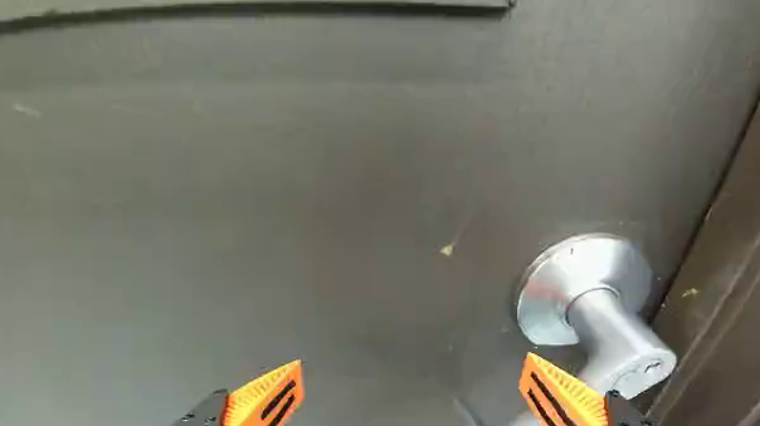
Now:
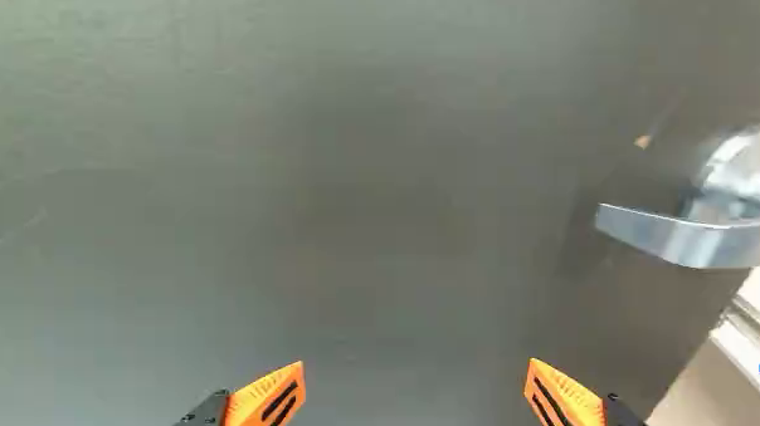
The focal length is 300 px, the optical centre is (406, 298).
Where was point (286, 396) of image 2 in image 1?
on the gripper
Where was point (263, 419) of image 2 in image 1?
on the gripper
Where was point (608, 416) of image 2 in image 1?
on the gripper
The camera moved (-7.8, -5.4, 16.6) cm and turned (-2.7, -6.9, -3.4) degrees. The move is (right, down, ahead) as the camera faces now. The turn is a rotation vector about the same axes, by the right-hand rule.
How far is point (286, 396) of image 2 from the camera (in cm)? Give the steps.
Match in image 1: it moves with the camera, so can't triangulate
Estimated depth ≈ 15.0 cm
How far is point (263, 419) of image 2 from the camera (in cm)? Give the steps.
Match in image 1: it moves with the camera, so can't triangulate
Estimated depth ≈ 14.0 cm
